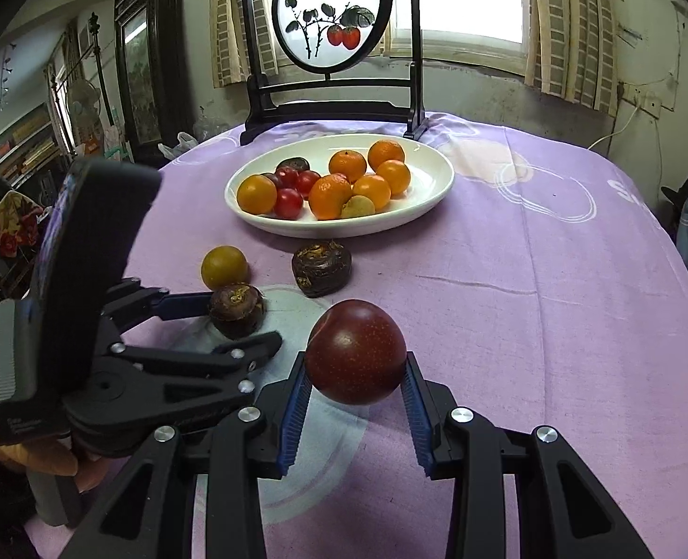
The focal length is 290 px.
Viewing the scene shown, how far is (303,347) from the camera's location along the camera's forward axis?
18.7 cm

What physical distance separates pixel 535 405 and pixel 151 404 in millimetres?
195

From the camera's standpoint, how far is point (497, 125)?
0.873 meters

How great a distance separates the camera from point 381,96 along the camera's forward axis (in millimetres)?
995

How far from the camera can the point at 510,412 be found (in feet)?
0.446

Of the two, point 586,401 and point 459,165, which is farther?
point 459,165

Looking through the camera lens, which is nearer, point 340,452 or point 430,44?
point 340,452

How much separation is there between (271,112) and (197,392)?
0.619 m

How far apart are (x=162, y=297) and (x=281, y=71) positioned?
1300mm

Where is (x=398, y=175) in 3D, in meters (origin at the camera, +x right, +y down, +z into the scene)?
(0.055, -0.106, 0.280)

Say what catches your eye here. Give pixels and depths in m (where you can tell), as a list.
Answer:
- purple cloth (544,295): 0.192 m
- round painted screen (332,16)
- dark red plum (355,352): 0.096 m

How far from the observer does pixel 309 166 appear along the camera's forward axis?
0.350 m

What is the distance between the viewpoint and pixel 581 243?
0.227 metres

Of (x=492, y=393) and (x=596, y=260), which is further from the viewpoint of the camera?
(x=596, y=260)

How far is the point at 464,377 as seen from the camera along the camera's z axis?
0.158m

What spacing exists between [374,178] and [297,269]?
121mm

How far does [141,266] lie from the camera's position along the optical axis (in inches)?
10.61

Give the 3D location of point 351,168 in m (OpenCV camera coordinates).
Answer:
(0.007, -0.127, 0.317)
